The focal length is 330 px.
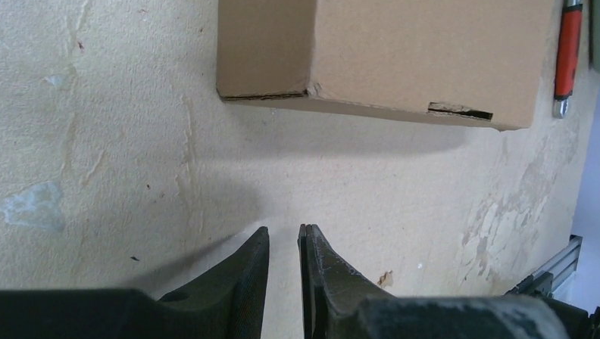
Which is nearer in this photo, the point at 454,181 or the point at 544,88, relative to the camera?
the point at 454,181

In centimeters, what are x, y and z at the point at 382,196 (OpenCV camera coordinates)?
(5.6, 1.8, 22.0)

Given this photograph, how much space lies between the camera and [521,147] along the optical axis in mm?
369

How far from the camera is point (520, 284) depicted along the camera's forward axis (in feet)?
1.47

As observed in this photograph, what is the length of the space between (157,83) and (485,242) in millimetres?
357

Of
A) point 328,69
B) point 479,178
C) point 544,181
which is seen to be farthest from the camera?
point 544,181

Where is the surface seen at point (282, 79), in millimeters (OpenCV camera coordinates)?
(-5, -28, 101)

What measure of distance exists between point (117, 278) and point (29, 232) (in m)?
0.03

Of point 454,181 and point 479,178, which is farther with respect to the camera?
point 479,178

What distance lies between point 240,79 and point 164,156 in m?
0.04

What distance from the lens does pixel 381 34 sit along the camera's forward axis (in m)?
0.10

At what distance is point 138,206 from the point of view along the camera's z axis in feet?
0.41

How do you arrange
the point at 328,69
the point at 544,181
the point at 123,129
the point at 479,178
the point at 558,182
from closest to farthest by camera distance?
1. the point at 328,69
2. the point at 123,129
3. the point at 479,178
4. the point at 544,181
5. the point at 558,182

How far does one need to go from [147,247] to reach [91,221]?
0.90 inches

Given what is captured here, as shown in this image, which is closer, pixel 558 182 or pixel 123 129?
pixel 123 129

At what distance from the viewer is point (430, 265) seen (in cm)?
27.7

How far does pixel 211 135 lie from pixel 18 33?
0.220 feet

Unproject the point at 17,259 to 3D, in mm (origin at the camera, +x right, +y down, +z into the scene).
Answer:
(-92, 29, 105)

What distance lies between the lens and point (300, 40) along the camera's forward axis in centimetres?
9.4

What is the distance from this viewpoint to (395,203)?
23.0 centimetres

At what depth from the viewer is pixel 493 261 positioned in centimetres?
37.1

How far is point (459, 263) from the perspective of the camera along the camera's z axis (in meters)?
0.31

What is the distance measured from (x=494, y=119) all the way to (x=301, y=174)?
0.10 metres
